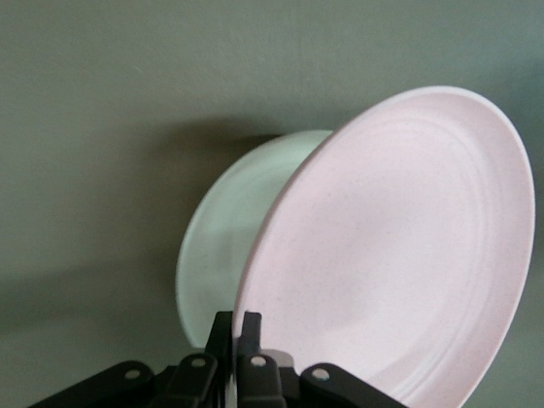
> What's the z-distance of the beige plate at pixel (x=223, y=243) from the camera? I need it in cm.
about 25.1 cm
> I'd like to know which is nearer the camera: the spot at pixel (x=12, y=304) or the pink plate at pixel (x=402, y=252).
the pink plate at pixel (x=402, y=252)
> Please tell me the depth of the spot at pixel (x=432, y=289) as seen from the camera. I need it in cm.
about 20.9 cm
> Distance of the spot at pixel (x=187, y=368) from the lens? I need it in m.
about 0.115 m
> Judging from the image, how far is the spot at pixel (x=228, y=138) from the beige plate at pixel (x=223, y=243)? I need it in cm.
about 7.2 cm
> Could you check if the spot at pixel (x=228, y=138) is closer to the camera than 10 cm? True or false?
false
